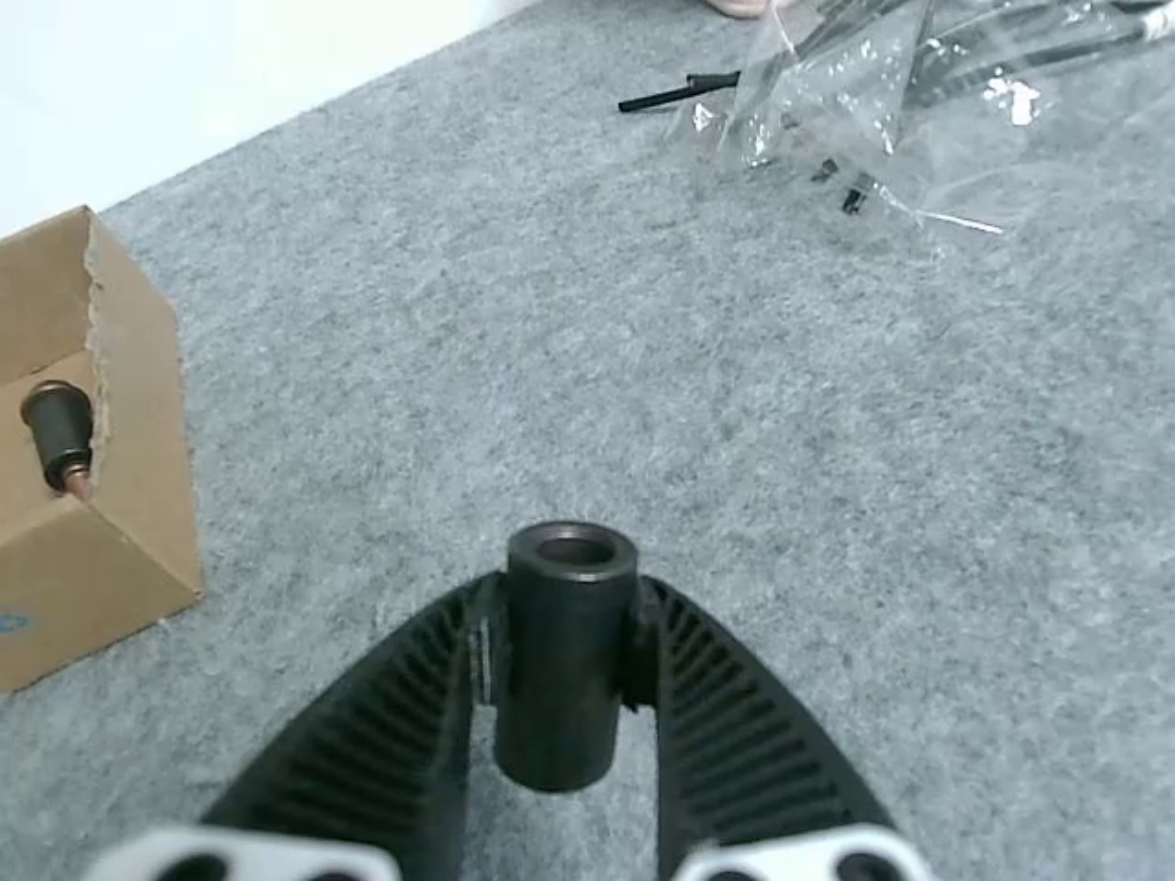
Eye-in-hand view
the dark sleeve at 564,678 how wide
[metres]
about 0.020m
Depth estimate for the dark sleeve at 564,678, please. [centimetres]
about 12.5cm
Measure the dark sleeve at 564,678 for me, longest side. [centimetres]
about 4.2cm
